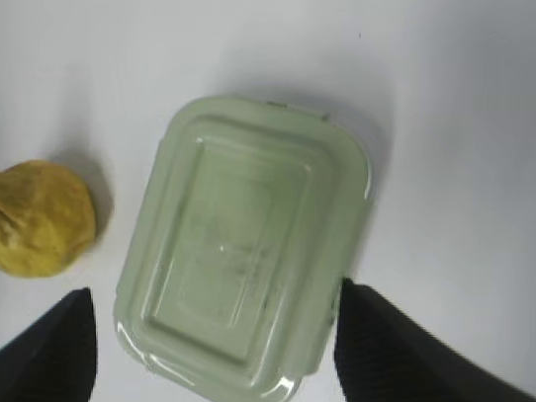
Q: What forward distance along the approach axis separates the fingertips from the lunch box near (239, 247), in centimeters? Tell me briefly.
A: 9.2 centimeters in the pointing direction.
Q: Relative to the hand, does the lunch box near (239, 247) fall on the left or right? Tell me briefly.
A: Right, no doubt.
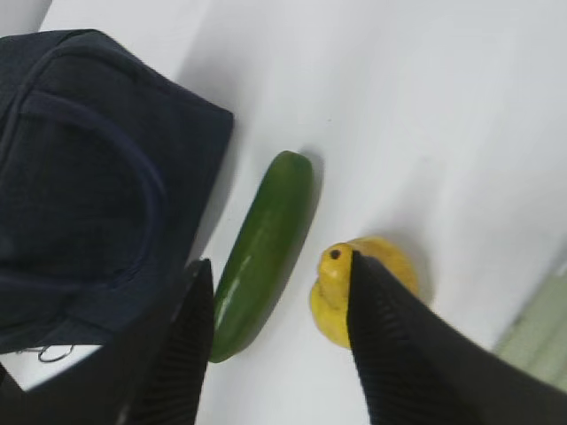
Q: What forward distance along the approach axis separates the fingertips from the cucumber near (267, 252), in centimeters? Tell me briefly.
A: 18.5 centimeters in the pointing direction.
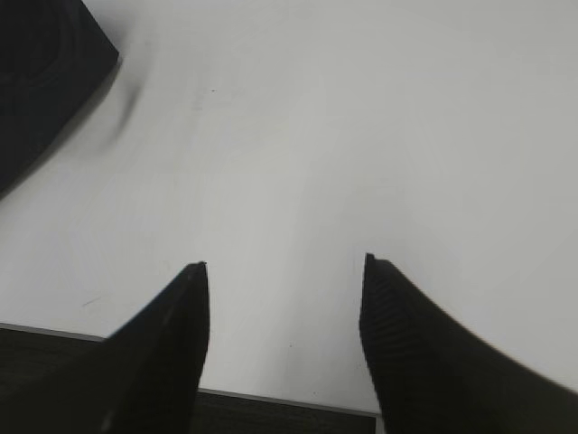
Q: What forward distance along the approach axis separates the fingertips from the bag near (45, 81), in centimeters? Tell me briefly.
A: 29.7 centimeters in the pointing direction.
